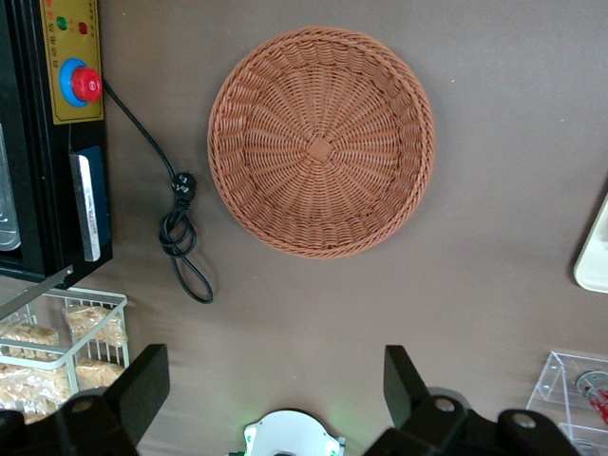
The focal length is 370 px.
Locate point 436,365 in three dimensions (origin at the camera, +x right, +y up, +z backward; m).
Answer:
(0.224, -0.228, -0.633)

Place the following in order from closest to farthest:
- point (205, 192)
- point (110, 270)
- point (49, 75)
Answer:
point (49, 75) → point (205, 192) → point (110, 270)

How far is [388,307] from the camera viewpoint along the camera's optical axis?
604mm

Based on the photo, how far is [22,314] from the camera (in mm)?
675

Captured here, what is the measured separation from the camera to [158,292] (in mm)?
649

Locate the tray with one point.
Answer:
[595,256]

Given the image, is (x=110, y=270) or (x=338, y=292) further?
(x=110, y=270)

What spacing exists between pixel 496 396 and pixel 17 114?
0.810m

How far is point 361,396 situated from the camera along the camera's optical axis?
0.678 m

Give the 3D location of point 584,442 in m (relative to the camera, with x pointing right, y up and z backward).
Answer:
(0.483, -0.363, -0.640)

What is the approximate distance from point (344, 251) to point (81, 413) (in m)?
0.431

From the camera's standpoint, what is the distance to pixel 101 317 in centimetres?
63.2

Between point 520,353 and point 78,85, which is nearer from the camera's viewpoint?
point 78,85

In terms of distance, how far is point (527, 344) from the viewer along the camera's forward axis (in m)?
0.596

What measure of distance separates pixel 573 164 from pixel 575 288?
191 millimetres

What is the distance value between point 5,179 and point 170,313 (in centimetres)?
32.0

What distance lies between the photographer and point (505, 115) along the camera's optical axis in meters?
0.480

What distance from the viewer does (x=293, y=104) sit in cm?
49.4
